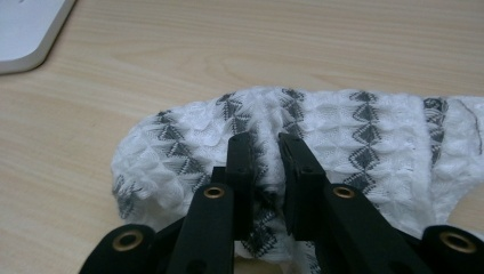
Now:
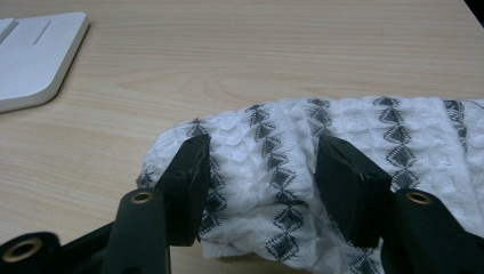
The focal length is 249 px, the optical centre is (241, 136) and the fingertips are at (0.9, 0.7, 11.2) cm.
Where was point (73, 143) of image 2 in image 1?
[60, 116]
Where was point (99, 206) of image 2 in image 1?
[85, 188]
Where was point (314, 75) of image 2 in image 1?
[325, 62]
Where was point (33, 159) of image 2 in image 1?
[15, 131]
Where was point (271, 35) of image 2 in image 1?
[281, 14]
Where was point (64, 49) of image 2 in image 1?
[54, 12]
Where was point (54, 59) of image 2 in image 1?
[42, 22]
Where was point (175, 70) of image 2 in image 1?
[175, 44]
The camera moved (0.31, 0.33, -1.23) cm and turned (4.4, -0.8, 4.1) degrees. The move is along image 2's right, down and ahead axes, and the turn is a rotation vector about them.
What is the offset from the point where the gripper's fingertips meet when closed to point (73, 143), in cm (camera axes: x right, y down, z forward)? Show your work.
Match in image 1: (60, 116)
Lens distortion: small
Without the rotation = (60, 116) rotated by (-4.4, 0.8, -4.1) degrees = (65, 148)
Parallax in x = 65 − 73 = -8 px, too small to triangulate
Estimated depth ≈ 17.6 cm
Right of the camera = (x − centre x) × depth ÷ focal length = (73 − 241) × 17.6 ÷ 249 = -11.9 cm
Down from the camera = (y − centre y) × depth ÷ focal length = (143 − 136) × 17.6 ÷ 249 = 0.5 cm
Offset = (right, down, depth) − fingertips = (-11.9, 0.5, 17.6) − (0.9, 0.7, 11.2) = (-12.8, -0.2, 6.4) cm
If I closed now, would that point be between the fingertips? no
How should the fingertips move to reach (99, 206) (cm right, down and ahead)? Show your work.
Match in image 1: (85, 188)
Lens distortion: small
Without the rotation = (85, 188) rotated by (-4.4, 0.8, -4.1) degrees = (91, 219)
Parallax in y = 219 − 206 = 13 px
Pixels from centre = 219 − 136 = 83 px
Depth = (focal length × move down − pixels from centre × move ahead) ÷ parallax = (249 × 0.33 − 83 × (-1.23)) ÷ 13 = (82.17 − (-102.09)) ÷ 13 = 184.26 ÷ 13 = 14.2 cm
Right of the camera = (x − centre x) × depth ÷ focal length = (99 − 241) × 14.2 ÷ 249 = -8.1 cm
Down from the camera = (y − centre y) × depth ÷ focal length = (206 − 136) × 14.2 ÷ 249 = 4.0 cm
Offset = (right, down, depth) − fingertips = (-8.1, 4.0, 14.2) − (0.9, 0.7, 11.2) = (-9.0, 3.3, 3.0) cm
If I closed now, would that point be between the fingertips? no
